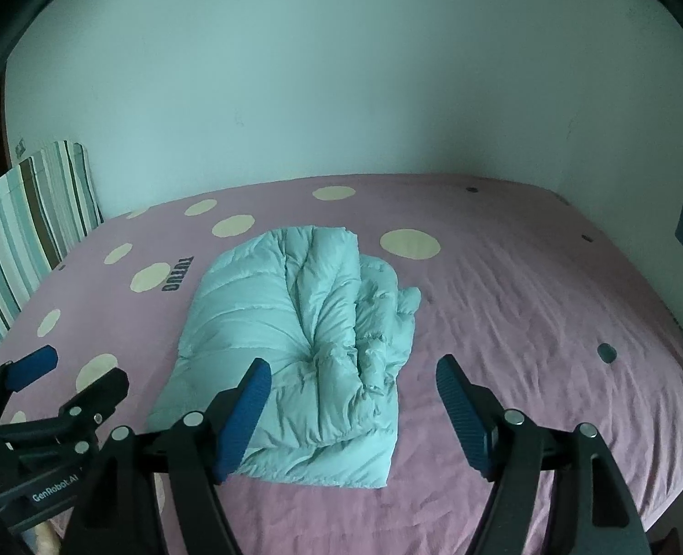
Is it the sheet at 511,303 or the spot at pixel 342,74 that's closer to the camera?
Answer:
the sheet at 511,303
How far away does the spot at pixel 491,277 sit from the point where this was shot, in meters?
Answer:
0.451 m
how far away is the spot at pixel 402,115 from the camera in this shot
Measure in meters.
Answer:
0.709 m
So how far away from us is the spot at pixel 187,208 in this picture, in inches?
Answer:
31.6 in
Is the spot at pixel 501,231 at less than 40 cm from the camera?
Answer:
no
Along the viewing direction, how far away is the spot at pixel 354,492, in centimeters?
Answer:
20.9 cm
